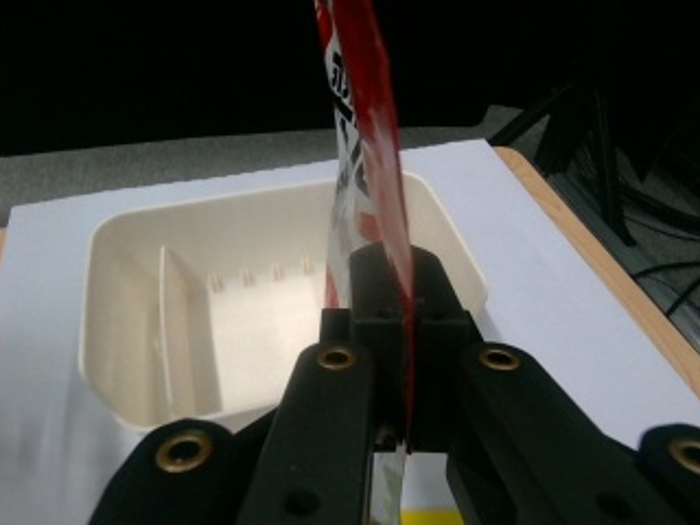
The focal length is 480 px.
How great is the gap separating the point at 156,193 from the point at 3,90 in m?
0.979

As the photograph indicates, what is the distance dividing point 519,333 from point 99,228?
1.034ft

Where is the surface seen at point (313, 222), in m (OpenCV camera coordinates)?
(-0.028, -0.031, 0.369)

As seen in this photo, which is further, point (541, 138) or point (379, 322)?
point (541, 138)

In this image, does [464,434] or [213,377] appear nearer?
[464,434]

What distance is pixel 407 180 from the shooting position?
36.4cm

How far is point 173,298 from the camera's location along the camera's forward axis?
337 millimetres

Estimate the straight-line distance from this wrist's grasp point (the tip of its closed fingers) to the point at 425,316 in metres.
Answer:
0.033

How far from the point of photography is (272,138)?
1.585 metres

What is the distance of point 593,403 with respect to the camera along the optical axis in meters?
0.341

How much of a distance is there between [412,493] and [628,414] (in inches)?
6.59

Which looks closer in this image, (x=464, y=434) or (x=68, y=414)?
(x=464, y=434)

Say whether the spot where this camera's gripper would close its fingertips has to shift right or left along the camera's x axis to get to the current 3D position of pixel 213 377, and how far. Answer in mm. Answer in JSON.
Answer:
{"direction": "left", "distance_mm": 105}

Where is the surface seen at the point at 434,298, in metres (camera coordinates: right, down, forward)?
(0.015, 0.006, 0.085)

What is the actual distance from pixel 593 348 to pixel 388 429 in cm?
34.3

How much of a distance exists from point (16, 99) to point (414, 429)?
1.416 metres

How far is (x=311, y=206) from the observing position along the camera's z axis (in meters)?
0.358

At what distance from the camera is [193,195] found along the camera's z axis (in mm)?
464

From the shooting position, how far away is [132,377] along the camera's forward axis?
30.3 centimetres

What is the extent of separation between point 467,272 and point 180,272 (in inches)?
8.43

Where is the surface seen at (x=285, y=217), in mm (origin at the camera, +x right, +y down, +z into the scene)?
(-49, -34, 358)

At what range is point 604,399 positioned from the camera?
1.125 feet

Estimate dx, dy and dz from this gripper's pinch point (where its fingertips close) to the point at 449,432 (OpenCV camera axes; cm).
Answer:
(1.0, 2.2, -3.2)

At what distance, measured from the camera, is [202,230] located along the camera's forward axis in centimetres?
34.4

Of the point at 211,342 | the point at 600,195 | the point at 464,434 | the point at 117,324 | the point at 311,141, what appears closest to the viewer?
the point at 464,434

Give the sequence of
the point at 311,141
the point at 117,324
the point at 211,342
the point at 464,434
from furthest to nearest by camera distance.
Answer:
the point at 311,141 → the point at 211,342 → the point at 117,324 → the point at 464,434

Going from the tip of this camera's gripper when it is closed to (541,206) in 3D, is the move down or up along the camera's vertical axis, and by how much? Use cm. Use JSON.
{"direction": "up", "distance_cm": 6.5}
